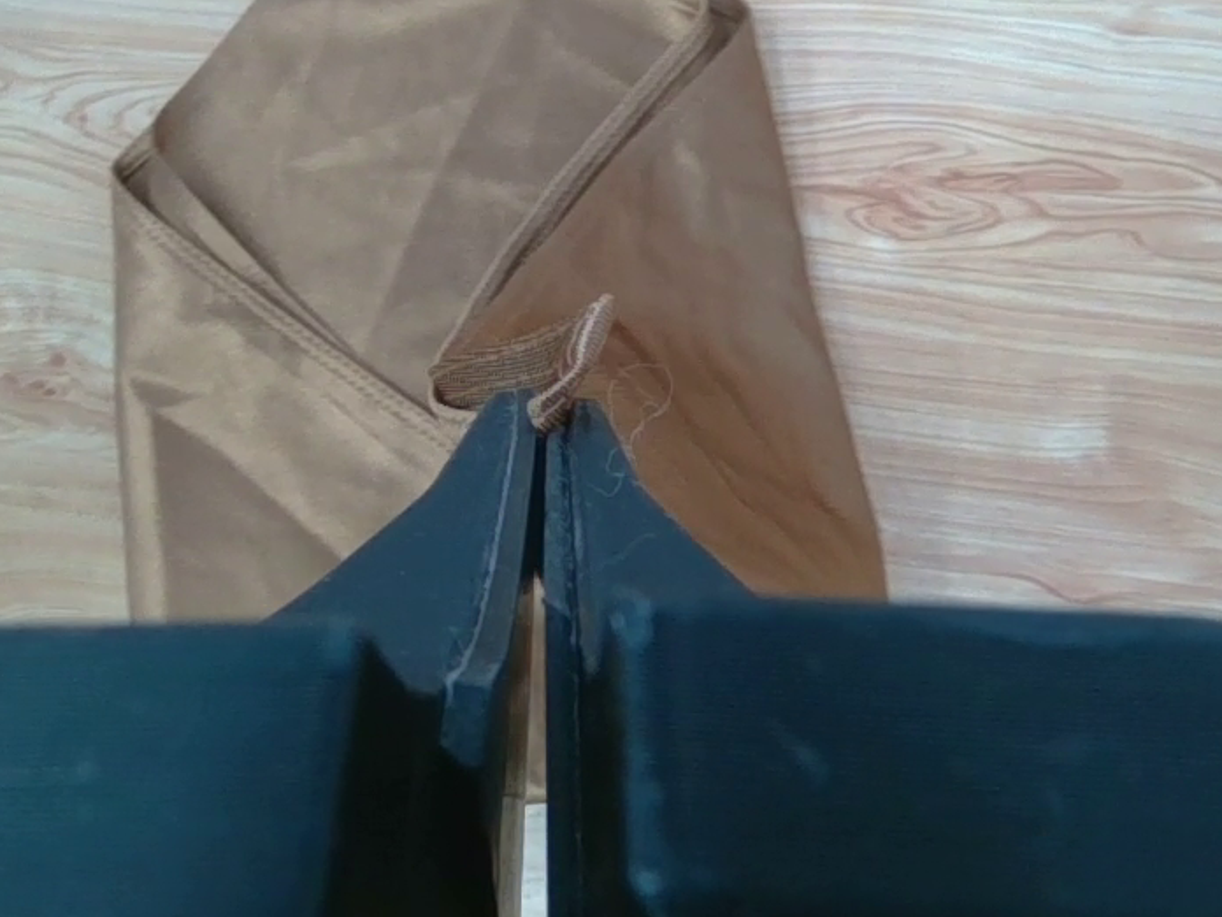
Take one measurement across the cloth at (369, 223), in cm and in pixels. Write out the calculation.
True size ≈ 23.5 cm
Edges: (116, 232), (793, 210)
Size in the image = √((793 − 116)² + (232 − 210)²) = 677 px
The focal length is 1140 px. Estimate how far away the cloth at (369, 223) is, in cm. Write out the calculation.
Depth = focal length × true size ÷ size in the image = 1140 × 23.5 ÷ 677 = 39.6 cm
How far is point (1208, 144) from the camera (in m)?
0.351
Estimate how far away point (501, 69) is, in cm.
39.8
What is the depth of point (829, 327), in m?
0.354
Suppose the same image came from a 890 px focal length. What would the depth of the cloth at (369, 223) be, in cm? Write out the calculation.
Depth = focal length × true size ÷ size in the image = 890 × 23.5 ÷ 677 = 30.9 cm
